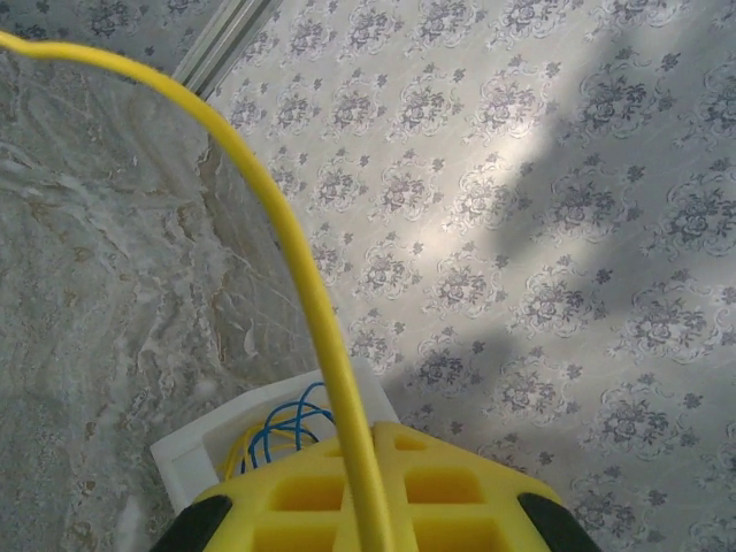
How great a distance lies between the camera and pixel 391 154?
47.8 cm

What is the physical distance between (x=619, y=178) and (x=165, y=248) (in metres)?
0.400

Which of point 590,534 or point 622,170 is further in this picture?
point 590,534

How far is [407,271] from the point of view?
474 millimetres

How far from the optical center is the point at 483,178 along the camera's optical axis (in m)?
0.429

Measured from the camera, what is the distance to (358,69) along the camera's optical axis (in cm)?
49.5

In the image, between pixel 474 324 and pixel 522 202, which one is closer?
pixel 522 202

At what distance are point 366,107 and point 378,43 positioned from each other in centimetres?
6.8

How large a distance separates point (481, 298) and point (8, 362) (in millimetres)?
368

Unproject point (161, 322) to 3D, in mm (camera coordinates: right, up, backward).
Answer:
(-170, -38, -365)

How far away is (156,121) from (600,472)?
57.3 centimetres

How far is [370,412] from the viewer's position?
39.0 cm

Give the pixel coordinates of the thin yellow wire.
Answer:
[289,230]

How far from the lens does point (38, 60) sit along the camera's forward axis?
42.4 cm

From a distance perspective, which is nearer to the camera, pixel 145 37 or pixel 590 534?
pixel 590 534

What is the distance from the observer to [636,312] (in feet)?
1.206

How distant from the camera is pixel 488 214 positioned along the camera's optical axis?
16.83 inches

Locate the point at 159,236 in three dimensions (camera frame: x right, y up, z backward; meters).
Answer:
(-0.195, 0.037, -0.414)
